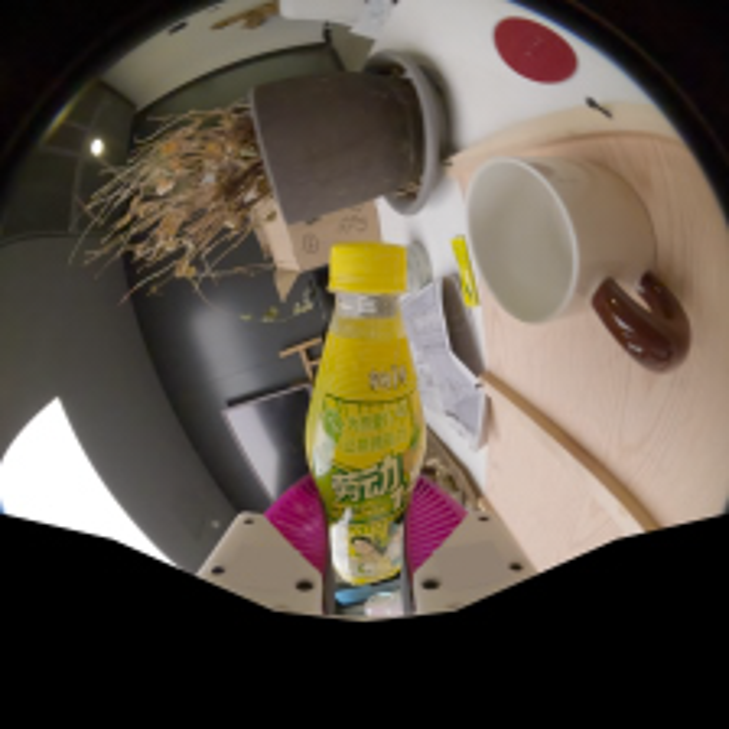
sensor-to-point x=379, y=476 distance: 11cm
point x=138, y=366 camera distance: 197cm
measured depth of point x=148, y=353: 218cm
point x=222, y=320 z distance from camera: 226cm
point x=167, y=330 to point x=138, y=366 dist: 45cm
